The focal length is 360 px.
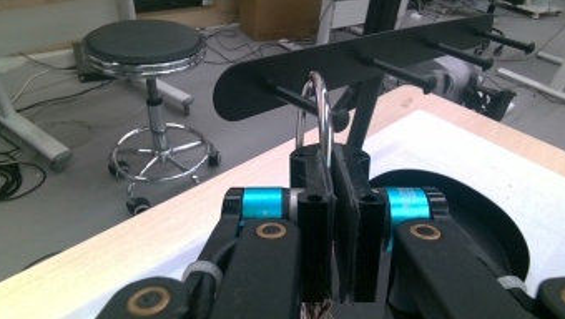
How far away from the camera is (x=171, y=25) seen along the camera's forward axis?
105.9 cm

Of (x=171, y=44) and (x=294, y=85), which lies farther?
(x=171, y=44)

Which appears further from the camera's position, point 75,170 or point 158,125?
point 75,170

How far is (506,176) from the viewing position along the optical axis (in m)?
0.432

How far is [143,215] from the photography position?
351 mm

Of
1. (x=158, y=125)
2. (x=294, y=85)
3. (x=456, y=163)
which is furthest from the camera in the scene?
(x=158, y=125)

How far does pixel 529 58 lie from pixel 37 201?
10.792 ft

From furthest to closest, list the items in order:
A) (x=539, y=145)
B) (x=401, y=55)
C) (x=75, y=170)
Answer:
(x=75, y=170) > (x=539, y=145) > (x=401, y=55)

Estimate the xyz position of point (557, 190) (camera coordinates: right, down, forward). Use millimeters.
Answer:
(330, 37, 418)

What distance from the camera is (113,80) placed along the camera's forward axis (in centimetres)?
182.5

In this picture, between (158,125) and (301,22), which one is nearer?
(158,125)

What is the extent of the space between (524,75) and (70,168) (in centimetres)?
278.2

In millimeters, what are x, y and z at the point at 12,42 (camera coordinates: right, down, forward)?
(-979, -424, 1338)

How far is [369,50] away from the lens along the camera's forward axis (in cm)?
19.0

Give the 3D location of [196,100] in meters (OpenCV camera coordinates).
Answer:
(-0.405, -0.280, 1.736)

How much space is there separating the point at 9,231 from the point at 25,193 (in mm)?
161

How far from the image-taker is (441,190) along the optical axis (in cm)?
36.9

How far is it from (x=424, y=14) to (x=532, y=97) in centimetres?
143.4

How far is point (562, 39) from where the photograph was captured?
10.344 feet

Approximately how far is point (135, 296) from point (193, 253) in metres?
0.254

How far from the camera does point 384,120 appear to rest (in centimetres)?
53.5

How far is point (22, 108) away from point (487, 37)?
179.9 centimetres

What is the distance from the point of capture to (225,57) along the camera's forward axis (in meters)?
2.192
